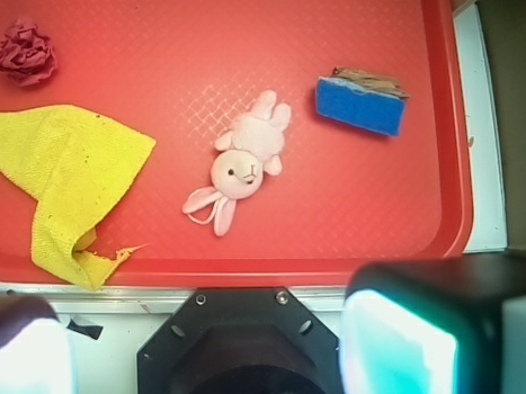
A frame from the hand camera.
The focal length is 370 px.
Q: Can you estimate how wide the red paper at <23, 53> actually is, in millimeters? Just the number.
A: 49
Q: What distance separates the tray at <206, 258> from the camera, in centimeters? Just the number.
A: 28.1
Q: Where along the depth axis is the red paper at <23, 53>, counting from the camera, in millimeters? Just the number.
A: 280
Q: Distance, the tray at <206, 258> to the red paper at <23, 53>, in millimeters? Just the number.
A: 211
